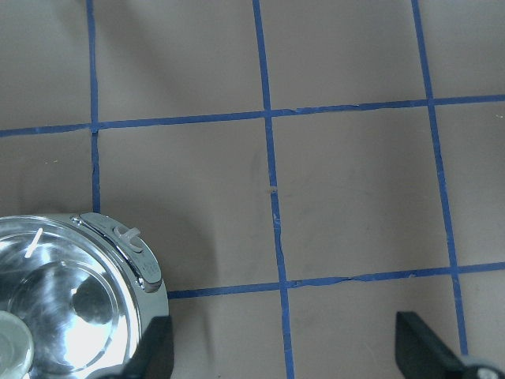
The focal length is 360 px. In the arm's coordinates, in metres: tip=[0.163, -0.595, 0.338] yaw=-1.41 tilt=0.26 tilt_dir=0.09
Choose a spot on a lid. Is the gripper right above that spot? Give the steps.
Lid: at (61, 284)
Spot straight below the gripper: (260, 275)
Gap right in the image: about -0.242 m
Gap up in the image: about -0.004 m
Image right, in the arm's axes = (cos(yaw), sin(yaw)) = (cos(-1.41), sin(-1.41)) = (0.160, -0.987)
Image up, in the arm's axes = (-sin(yaw), cos(yaw)) = (0.987, 0.160)
Move = gap right * image right + gap up * image up = -0.242 * (0.160, -0.987) + (-0.004) * (0.987, 0.160) = (-0.043, 0.238) m
New position = tip + move = (0.163, -0.595) + (-0.043, 0.238) = (0.120, -0.357) m
Distance to move = sqrt((-0.043)^2 + 0.238^2) = 0.242 m
Lined up (within 0.02 m)? 0.242 >= 0.02, so no
